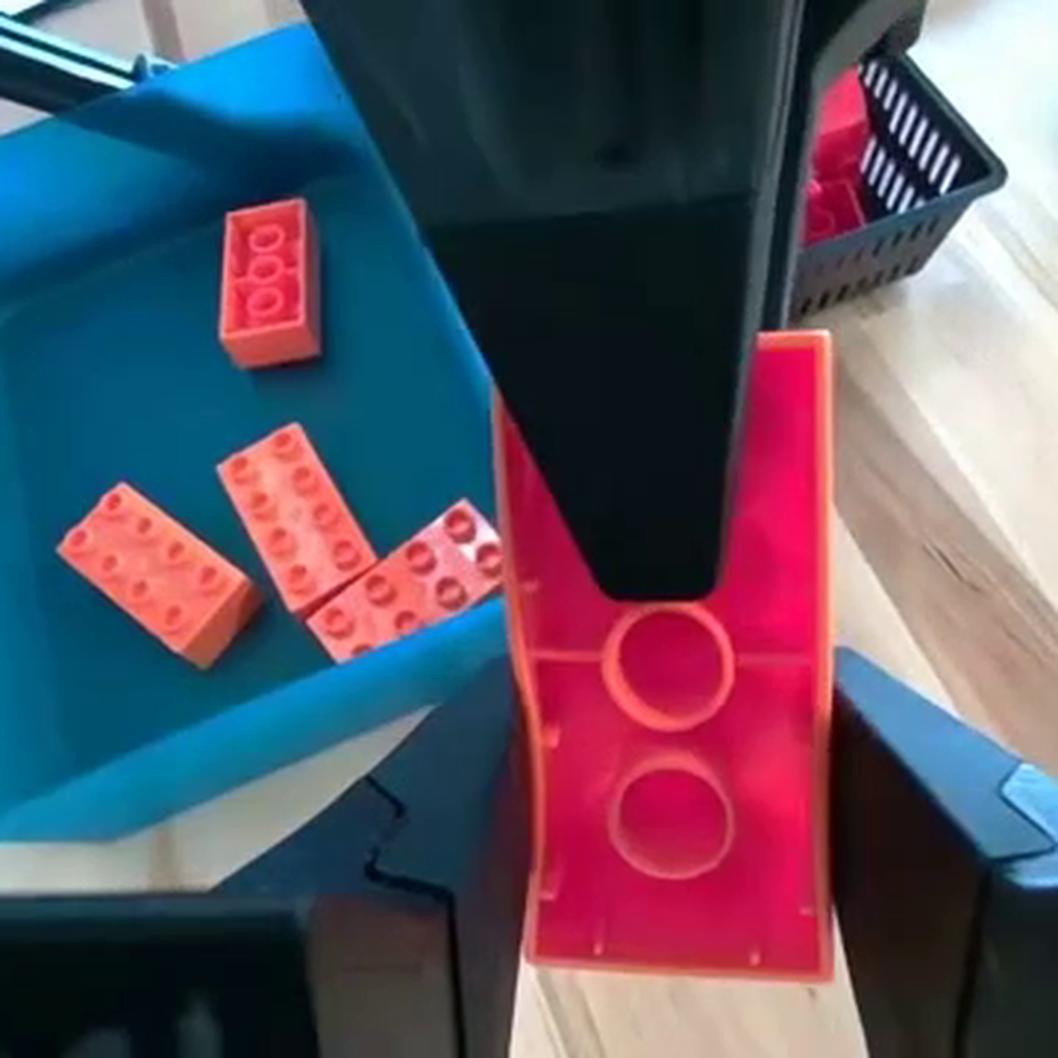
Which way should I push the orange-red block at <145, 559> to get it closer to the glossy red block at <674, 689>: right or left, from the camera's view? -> right
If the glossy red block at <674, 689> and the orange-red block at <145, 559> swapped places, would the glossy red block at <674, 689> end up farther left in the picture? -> yes
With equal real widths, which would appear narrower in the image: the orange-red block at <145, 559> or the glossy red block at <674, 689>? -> the orange-red block
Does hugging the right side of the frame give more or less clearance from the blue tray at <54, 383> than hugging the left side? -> more
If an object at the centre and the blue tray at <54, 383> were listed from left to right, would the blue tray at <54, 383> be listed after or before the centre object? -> before
